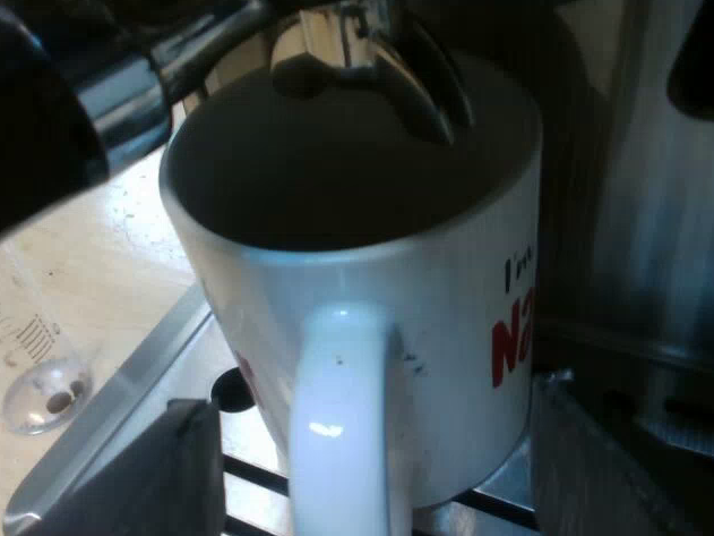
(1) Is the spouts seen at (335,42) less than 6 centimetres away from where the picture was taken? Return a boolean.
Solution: false
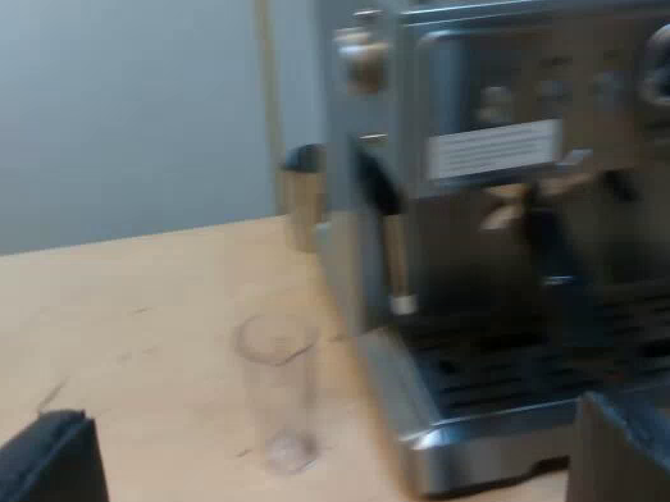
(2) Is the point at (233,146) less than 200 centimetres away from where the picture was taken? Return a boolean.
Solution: true
